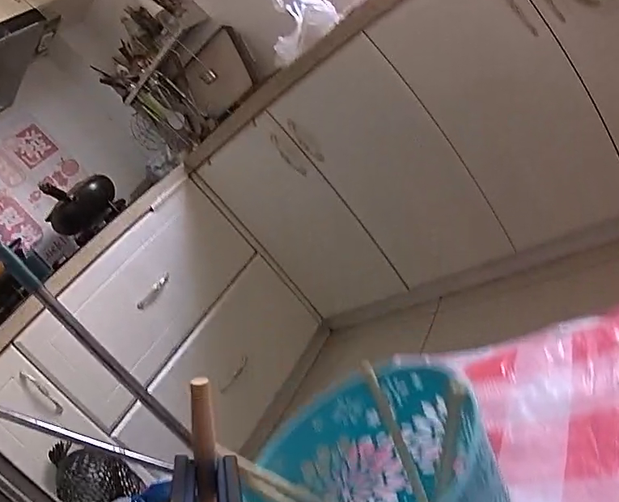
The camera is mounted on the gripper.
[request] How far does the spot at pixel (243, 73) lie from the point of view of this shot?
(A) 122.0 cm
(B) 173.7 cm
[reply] B
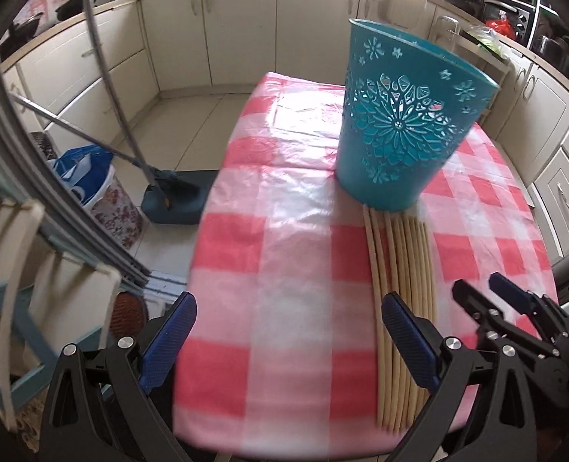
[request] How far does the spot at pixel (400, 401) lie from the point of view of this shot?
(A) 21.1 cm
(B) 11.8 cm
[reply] B
